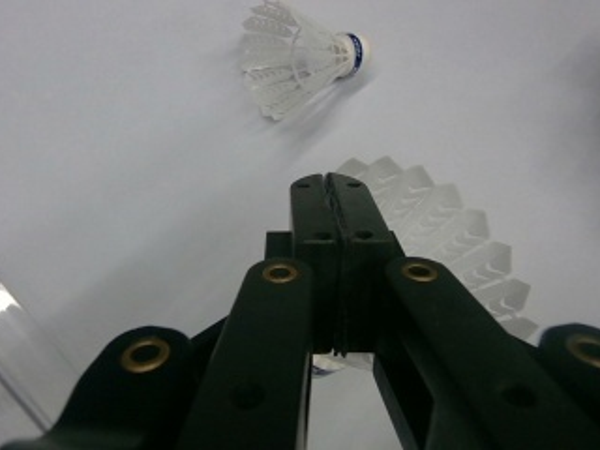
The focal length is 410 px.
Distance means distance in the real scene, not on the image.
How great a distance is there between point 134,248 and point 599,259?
29.3 centimetres

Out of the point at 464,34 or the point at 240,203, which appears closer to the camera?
the point at 240,203

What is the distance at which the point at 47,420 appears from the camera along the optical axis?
0.181 m

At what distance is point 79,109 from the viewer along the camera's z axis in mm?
231

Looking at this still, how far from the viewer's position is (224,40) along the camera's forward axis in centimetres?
26.6

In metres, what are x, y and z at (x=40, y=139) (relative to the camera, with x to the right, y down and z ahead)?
(-0.143, -0.047, 0.220)

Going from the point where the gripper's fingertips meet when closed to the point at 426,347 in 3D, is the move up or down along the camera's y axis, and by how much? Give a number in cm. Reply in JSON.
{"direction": "down", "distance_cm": 1.7}

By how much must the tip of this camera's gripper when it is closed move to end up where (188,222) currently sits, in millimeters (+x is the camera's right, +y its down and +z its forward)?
(-70, -4, 112)

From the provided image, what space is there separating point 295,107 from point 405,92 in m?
0.082

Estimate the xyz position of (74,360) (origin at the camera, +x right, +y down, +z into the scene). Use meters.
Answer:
(-0.107, 0.065, 0.191)

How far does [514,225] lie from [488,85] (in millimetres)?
110

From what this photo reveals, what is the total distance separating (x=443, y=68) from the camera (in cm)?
29.8

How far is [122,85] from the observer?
24.1cm

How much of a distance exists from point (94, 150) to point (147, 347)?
19.5cm

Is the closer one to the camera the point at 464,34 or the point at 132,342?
the point at 132,342

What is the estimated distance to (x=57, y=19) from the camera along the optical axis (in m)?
0.246

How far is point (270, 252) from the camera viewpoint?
9.7 centimetres

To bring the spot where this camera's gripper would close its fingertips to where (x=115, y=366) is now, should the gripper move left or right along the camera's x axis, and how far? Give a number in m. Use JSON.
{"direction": "left", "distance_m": 0.036}

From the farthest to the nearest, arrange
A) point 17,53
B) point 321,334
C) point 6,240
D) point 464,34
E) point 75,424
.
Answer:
point 464,34
point 17,53
point 6,240
point 321,334
point 75,424

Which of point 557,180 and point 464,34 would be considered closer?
point 557,180

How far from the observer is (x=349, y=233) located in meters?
0.089

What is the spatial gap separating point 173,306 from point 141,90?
0.428 feet

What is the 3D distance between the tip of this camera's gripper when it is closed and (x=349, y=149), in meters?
0.158

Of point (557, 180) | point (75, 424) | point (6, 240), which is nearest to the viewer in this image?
point (75, 424)

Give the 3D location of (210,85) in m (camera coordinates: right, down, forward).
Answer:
(-0.056, -0.087, 0.253)

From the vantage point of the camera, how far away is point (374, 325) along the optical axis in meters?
0.088
